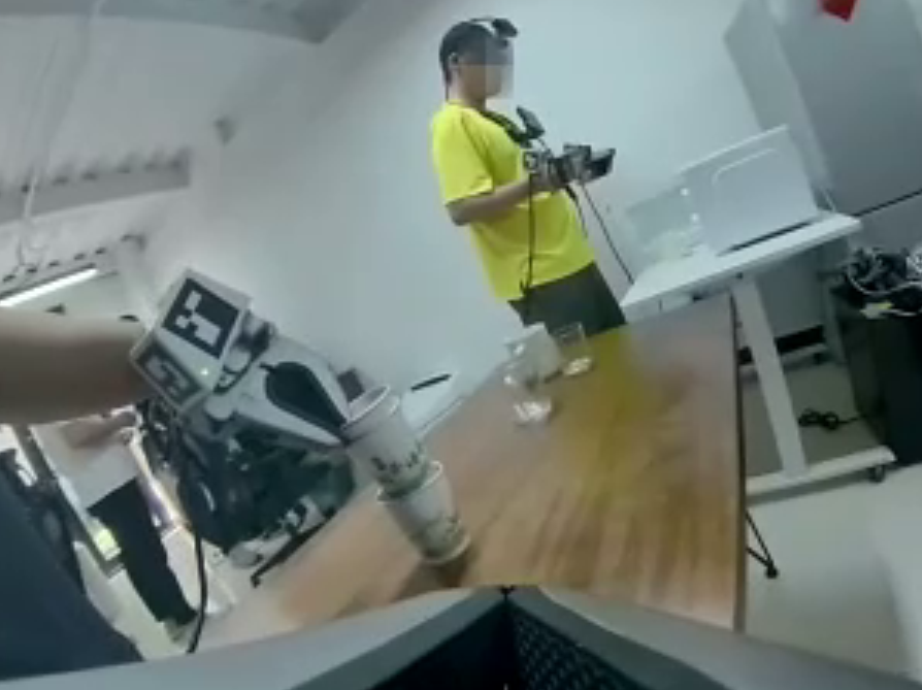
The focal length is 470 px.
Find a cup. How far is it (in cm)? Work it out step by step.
Pixel: (382, 434)
Edges: (363, 399), (407, 488)
Apparent size = sqrt((407 - 363)^2 + (488 - 399)^2) = 99 px
Actual size ≈ 9.4 cm
Distance = focal length * actual size / apparent size = 470 * 9.4 / 99 = 44.6 cm
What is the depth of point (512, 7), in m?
2.00
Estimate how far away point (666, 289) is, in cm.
113.0
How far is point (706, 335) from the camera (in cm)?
73.6
